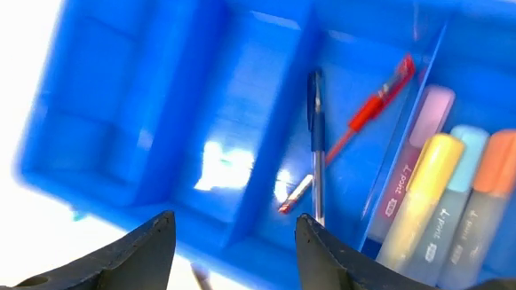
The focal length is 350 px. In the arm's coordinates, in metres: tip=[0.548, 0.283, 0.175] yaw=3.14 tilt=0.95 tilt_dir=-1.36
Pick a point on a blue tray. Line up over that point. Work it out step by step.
Blue tray: at (170, 107)
Spot straight below the gripper: (289, 209)
Offset right in the image ≈ -0.084 m
Offset up in the image ≈ 0.078 m
Image right, in the arm's axes = (cos(yaw), sin(yaw)) = (cos(3.14), sin(3.14)) = (-1.000, 0.002)
Image up, in the arm's axes = (-sin(yaw), cos(yaw)) = (-0.002, -1.000)
Move = offset right · image right + offset up · image up = -0.084 · (-1.000, 0.002) + 0.078 · (-0.002, -1.000) = (0.084, -0.078) m
Goal = tip + move = (0.548, 0.283) + (0.084, -0.078) = (0.632, 0.205) m
Length of the move = √(0.084² + (-0.078)²) = 0.115 m
Lined up already (within 0.02 m)? 0.115 ≥ 0.02, so no
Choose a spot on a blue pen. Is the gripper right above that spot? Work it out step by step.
Blue pen: at (315, 114)
Spot straight below the gripper: (289, 209)
Offset right in the image ≈ 0.022 m
Offset up in the image ≈ 0.073 m
Image right, in the arm's axes = (cos(yaw), sin(yaw)) = (cos(3.14), sin(3.14)) = (-1.000, 0.002)
Image up, in the arm's axes = (-sin(yaw), cos(yaw)) = (-0.002, -1.000)
Move = offset right · image right + offset up · image up = 0.022 · (-1.000, 0.002) + 0.073 · (-0.002, -1.000) = (-0.022, -0.073) m
Goal = tip + move = (0.548, 0.283) + (-0.022, -0.073) = (0.526, 0.210) m
Length of the move = √((-0.022)² + (-0.073)²) = 0.076 m
Lined up (within 0.02 m)? 0.076 ≥ 0.02, so no
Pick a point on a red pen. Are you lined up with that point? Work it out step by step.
Red pen: at (380, 99)
Spot straight below the gripper: (289, 209)
Offset right in the image ≈ 0.069 m
Offset up in the image ≈ 0.082 m
Image right, in the arm's axes = (cos(yaw), sin(yaw)) = (cos(3.14), sin(3.14)) = (-1.000, 0.002)
Image up, in the arm's axes = (-sin(yaw), cos(yaw)) = (-0.002, -1.000)
Move = offset right · image right + offset up · image up = 0.069 · (-1.000, 0.002) + 0.082 · (-0.002, -1.000) = (-0.069, -0.082) m
Goal = tip + move = (0.548, 0.283) + (-0.069, -0.082) = (0.479, 0.201) m
Length of the move = √((-0.069)² + (-0.082)²) = 0.107 m
Lined up (within 0.02 m)? 0.107 ≥ 0.02, so no
